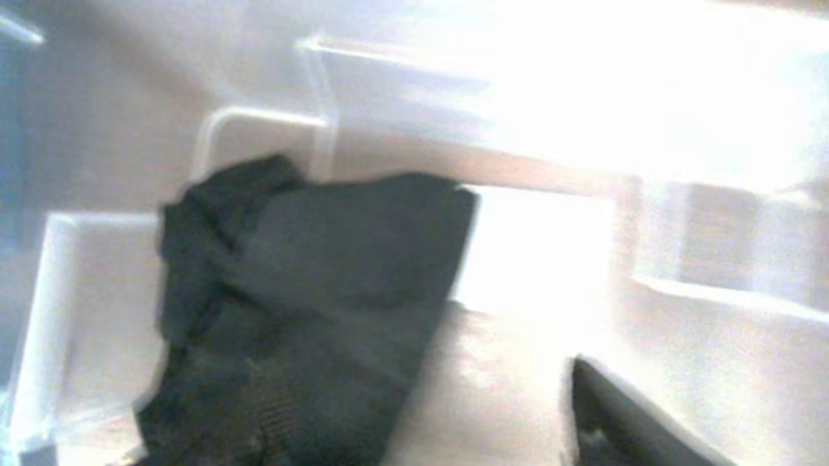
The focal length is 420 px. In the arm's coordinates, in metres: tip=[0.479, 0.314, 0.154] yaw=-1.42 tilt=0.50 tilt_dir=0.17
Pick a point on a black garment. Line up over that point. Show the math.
Black garment: at (312, 267)
Going straight down, the gripper lands at: (414, 310)
Error right in the picture ~ -0.053 m
Error up in the picture ~ 0.024 m
Picture right, in the arm's axes = (cos(yaw), sin(yaw)) = (cos(-1.42), sin(-1.42)) = (0.150, -0.989)
Picture up, in the arm's axes = (-sin(yaw), cos(yaw)) = (0.989, 0.150)
Move = error right * picture right + error up * picture up = -0.053 * (0.150, -0.989) + 0.024 * (0.989, 0.150) = (0.016, 0.056) m
New position = tip + move = (0.479, 0.314) + (0.016, 0.056) = (0.495, 0.370) m
Distance to move = sqrt(0.016**2 + 0.056**2) = 0.058 m
Lined up already (within 0.02 m)? 0.058 >= 0.02, so no
